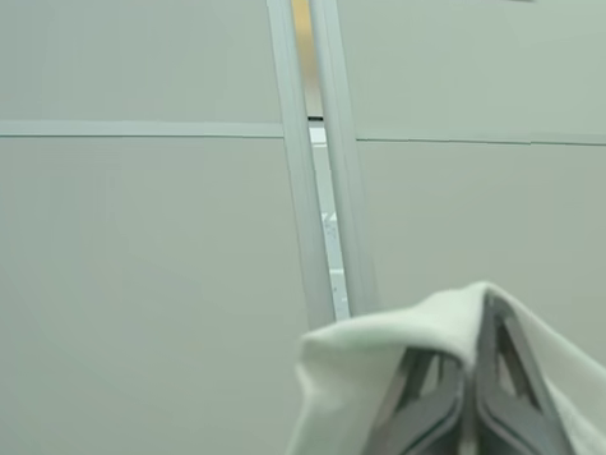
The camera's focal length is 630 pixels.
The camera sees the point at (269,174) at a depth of 758 millimetres.
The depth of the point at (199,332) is 693 millimetres.
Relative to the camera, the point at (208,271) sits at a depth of 714 millimetres.
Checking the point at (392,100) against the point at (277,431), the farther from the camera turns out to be the point at (392,100).
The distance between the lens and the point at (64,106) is 730 millimetres.
